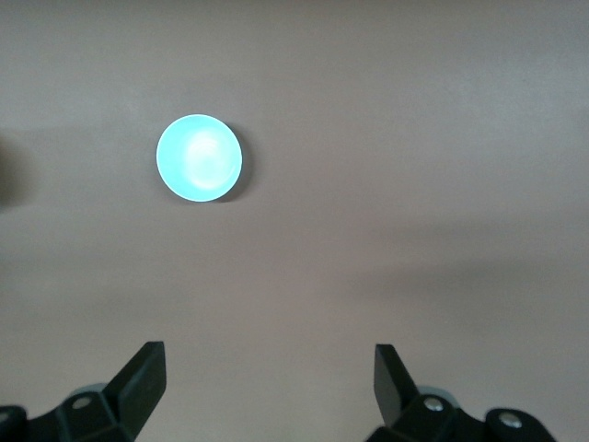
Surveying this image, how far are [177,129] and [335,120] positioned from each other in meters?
0.229

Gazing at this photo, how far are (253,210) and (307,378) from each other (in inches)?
11.53

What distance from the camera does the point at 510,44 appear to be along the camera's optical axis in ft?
1.661

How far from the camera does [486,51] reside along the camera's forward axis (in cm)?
50.8

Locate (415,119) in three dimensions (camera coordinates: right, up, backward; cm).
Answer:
(17.5, 15.3, -52.5)

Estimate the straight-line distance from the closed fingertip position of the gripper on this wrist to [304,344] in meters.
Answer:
0.442

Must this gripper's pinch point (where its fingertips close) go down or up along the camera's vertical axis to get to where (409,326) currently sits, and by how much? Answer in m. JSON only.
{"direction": "down", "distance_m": 0.108}

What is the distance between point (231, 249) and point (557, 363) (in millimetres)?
563

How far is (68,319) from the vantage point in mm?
582

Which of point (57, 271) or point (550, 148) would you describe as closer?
point (550, 148)

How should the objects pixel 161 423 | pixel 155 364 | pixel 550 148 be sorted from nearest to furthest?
pixel 155 364
pixel 550 148
pixel 161 423

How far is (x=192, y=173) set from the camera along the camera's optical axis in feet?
1.770

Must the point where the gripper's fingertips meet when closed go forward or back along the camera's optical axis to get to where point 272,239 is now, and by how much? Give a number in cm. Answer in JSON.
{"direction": "forward", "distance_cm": 39.3}

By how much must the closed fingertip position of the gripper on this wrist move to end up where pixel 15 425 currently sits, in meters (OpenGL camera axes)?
(-0.066, 0.005, 0.068)

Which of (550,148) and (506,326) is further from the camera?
(506,326)

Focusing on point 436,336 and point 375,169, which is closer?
point 375,169

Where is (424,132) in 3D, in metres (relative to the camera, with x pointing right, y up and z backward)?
(0.190, 0.134, -0.527)

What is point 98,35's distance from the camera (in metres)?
0.512

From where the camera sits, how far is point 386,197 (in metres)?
0.543

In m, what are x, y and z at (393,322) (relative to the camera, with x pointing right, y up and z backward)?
(0.156, -0.162, -0.573)

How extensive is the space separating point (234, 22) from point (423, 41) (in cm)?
27.3

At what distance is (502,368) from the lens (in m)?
0.582

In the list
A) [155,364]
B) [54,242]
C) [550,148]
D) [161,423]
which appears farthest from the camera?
[161,423]

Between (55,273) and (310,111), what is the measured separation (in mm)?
481

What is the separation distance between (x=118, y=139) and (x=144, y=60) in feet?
0.403

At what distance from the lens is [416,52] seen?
0.510m

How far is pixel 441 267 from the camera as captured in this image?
1.832ft
